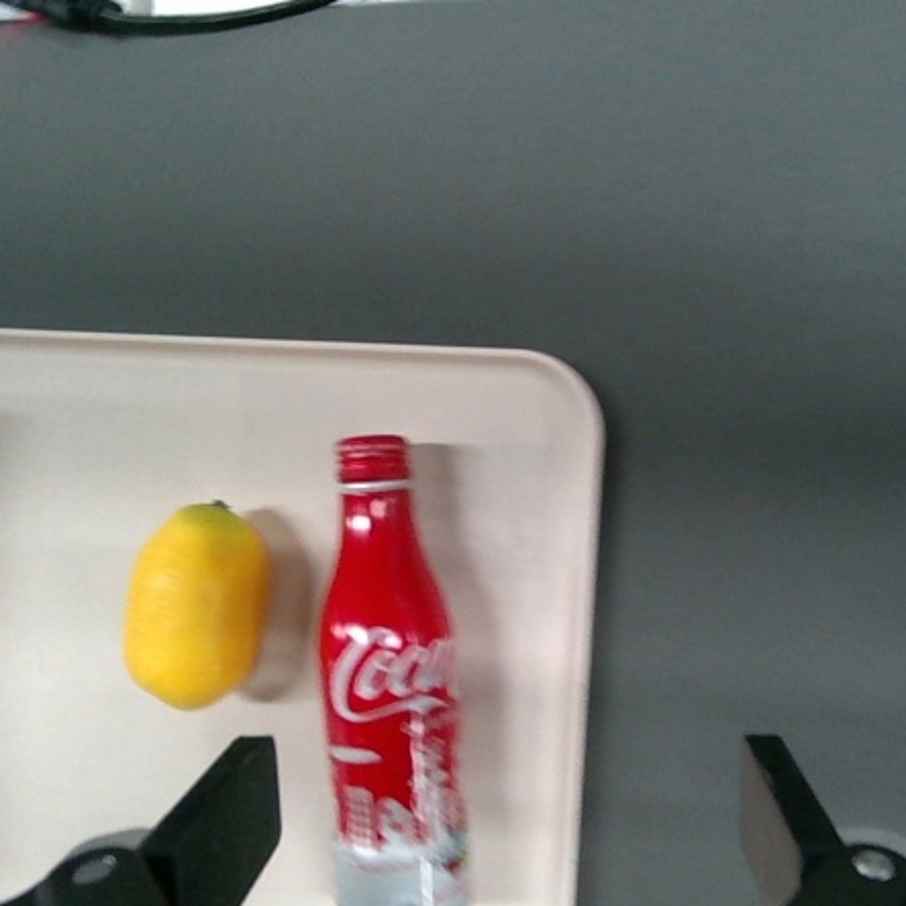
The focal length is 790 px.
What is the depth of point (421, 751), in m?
0.29
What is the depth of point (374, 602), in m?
0.29
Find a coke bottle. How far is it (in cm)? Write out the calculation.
Position in the image: (392, 682)
Edge pixels: (323, 690), (454, 681)
Apparent span = √((454 - 323)² + (690 - 681)²) = 131 px
True span ≈ 4.8 cm
Distance = focal length × true span / apparent span = 790 × 4.8 / 131 = 28.9 cm
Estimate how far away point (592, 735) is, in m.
0.33
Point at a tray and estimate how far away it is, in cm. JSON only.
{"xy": [11, 427], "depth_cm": 35.6}
